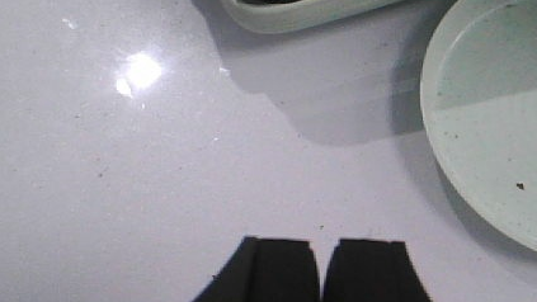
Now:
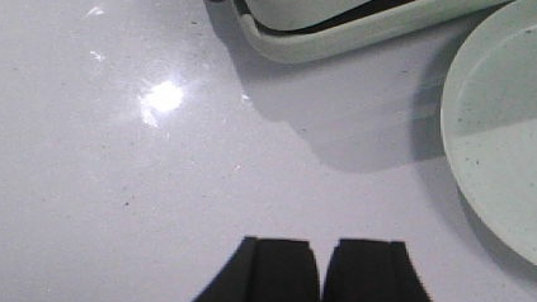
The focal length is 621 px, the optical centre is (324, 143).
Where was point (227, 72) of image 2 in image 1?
[204, 43]
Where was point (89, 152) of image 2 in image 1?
[61, 123]
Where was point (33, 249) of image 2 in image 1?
[4, 220]
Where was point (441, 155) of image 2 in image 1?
[420, 129]
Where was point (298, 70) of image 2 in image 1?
[277, 41]
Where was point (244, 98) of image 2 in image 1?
[222, 69]
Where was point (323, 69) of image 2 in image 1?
[302, 40]
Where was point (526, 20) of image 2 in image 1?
out of view
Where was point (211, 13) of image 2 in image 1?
out of view
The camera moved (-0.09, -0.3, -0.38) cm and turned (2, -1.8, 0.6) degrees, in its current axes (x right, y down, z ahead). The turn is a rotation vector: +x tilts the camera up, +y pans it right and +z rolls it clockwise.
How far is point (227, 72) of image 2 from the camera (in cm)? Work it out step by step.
Match in image 1: (204, 43)
Lens distortion: small
Without the rotation = (204, 43) rotated by (-2, 1.8, -0.6) degrees = (224, 67)
Disparity in y = 67 - 72 = -5 px, too small to triangulate
Depth by eye ≈ 38.7 cm
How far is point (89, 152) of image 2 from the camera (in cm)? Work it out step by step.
Match in image 1: (61, 123)
Lens distortion: small
Without the rotation = (61, 123) rotated by (-2, 1.8, -0.6) degrees = (84, 147)
Disparity in x = 84 - 89 = -5 px, too small to triangulate
Depth by eye ≈ 36.8 cm
